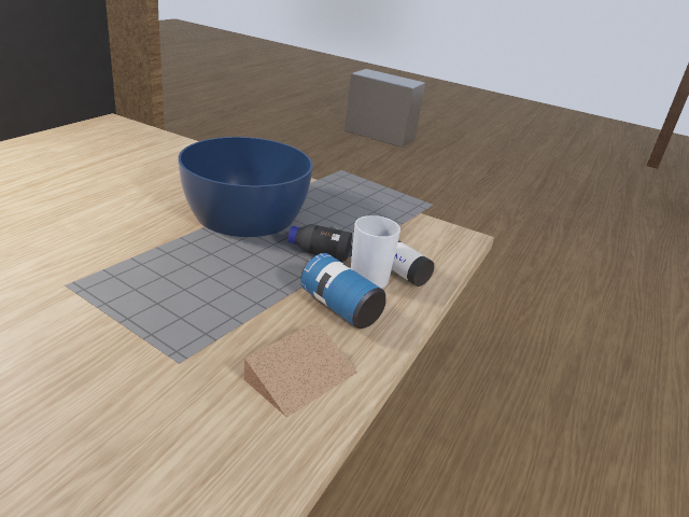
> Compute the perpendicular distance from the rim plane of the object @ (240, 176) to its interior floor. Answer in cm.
10 cm
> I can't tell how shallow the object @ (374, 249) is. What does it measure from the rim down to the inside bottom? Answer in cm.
9 cm
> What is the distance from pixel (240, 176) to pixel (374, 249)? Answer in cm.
41 cm
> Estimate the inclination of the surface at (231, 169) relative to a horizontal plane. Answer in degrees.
74 degrees
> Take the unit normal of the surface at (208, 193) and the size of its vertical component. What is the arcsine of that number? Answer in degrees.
5 degrees
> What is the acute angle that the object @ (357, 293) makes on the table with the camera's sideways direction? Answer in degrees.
47 degrees
